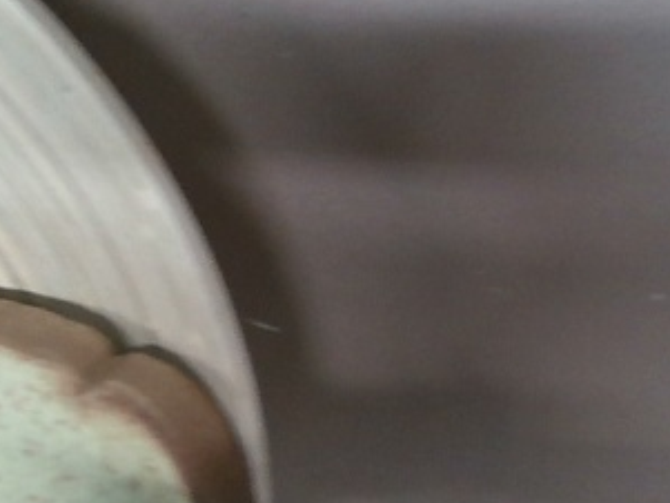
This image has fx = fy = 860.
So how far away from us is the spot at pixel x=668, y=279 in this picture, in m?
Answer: 0.198 m
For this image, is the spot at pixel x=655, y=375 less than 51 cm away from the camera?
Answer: Yes
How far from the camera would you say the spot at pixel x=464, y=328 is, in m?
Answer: 0.211 m
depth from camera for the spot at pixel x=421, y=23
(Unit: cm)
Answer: 19.3 cm
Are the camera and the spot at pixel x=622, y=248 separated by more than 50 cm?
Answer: No
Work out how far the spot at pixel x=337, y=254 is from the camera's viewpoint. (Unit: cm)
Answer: 21.3 cm
